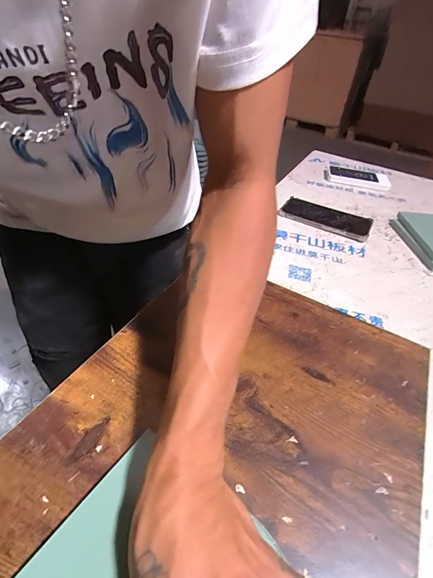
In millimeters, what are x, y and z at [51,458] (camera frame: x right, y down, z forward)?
(-135, 139, 251)

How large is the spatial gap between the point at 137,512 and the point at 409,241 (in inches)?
22.39

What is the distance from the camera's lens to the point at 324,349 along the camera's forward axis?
361mm

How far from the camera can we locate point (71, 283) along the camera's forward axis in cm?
50.9

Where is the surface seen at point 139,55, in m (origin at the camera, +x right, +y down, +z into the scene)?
(-0.056, -0.171, 0.226)

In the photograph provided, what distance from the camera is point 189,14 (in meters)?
0.186

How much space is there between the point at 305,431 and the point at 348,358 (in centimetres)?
10.9

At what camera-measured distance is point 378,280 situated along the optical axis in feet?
1.549

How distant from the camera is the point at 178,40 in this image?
0.665 feet

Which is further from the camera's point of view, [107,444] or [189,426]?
[107,444]

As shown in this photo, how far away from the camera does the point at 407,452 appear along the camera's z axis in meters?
0.282

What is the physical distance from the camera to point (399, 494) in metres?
0.255

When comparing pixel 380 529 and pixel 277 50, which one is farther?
pixel 380 529

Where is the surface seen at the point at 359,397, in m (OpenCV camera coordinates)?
(0.149, 0.113, 0.319)

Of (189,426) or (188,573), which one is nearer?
(188,573)

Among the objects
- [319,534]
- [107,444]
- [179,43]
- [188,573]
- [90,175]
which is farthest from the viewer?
[90,175]

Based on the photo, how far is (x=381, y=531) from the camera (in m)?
0.235

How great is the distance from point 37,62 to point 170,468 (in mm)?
271

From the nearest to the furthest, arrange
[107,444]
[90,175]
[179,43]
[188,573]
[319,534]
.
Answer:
[188,573], [179,43], [319,534], [107,444], [90,175]

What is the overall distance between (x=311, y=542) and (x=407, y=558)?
7.0 cm

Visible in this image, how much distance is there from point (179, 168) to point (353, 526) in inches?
13.06

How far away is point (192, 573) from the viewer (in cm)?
16.3

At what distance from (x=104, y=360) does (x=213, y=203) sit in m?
0.197
